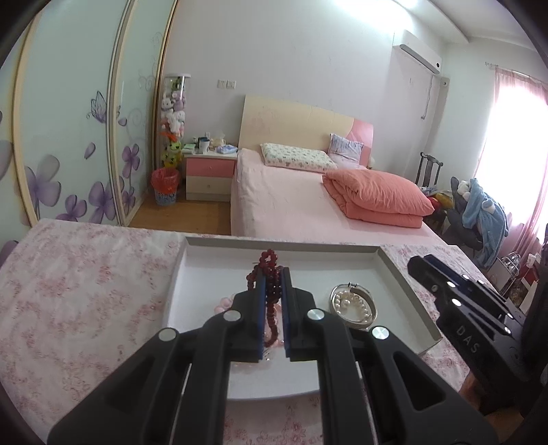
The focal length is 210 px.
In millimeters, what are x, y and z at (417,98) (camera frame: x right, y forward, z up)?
(1971, 1982, 1703)

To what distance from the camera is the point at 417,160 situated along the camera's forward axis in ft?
8.233

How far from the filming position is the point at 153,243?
0.298 m

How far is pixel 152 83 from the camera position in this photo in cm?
137.0

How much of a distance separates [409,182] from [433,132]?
196.2 cm

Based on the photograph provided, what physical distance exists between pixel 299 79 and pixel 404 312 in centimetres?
219.4

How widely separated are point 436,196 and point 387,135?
996 millimetres

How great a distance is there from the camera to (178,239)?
319mm

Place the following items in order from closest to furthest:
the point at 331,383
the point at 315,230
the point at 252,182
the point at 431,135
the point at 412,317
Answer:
the point at 331,383
the point at 412,317
the point at 315,230
the point at 252,182
the point at 431,135

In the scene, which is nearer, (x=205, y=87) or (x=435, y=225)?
(x=205, y=87)

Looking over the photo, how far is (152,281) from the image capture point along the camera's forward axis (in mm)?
235

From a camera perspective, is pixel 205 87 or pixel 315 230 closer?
pixel 315 230

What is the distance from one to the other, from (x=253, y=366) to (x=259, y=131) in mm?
2041

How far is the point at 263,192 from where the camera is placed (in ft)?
4.167

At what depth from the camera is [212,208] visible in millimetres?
1832

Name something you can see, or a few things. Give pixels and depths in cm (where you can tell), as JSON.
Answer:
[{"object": "tray", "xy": [394, 291], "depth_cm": 29.0}, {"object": "red beads", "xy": [271, 270], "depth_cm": 11.7}, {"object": "floral-covered counter", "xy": [86, 291]}]

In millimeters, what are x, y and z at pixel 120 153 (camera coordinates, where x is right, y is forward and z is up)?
(-1089, 1147, 501)

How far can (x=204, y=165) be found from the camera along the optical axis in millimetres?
1734
